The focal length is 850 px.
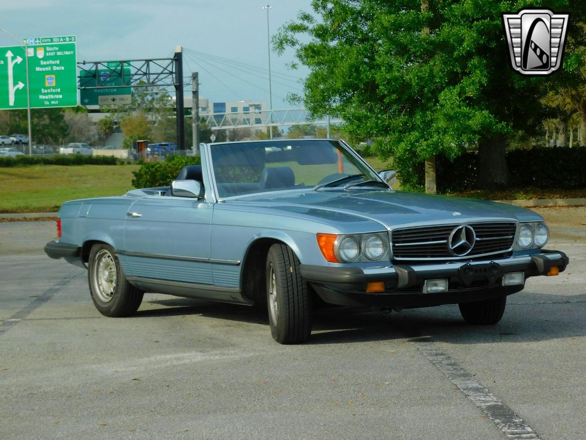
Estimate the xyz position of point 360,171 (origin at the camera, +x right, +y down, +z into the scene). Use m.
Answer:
(0.62, -0.44, 7.78)

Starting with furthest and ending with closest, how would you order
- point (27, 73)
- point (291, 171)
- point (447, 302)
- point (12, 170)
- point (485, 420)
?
point (12, 170)
point (27, 73)
point (291, 171)
point (447, 302)
point (485, 420)

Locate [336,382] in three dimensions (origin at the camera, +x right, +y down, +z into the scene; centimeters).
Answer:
(27, 99, 523)

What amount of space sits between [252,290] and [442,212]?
1632 millimetres

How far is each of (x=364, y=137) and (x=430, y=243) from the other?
18349 millimetres

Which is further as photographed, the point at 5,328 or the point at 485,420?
the point at 5,328

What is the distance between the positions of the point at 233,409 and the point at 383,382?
3.35 ft

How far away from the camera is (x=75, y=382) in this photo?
17.7 feet

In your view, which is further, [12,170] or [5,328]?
[12,170]

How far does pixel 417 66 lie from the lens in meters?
22.7

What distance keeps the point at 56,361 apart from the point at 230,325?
1798 millimetres

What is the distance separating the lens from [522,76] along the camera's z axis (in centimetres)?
2241

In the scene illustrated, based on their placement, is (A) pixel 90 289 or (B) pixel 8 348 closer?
(B) pixel 8 348

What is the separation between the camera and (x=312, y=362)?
5812mm

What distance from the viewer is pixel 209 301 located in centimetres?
916

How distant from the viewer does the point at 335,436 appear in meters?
4.15

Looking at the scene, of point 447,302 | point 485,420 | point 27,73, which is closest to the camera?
point 485,420

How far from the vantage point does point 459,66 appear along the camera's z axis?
22203 millimetres

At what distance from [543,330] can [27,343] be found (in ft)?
13.5

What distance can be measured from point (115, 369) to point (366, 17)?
19631 millimetres

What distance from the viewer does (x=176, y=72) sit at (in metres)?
42.0

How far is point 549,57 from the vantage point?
22781 mm

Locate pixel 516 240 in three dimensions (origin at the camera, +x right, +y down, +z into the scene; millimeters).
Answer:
(1702, 159, 6516)
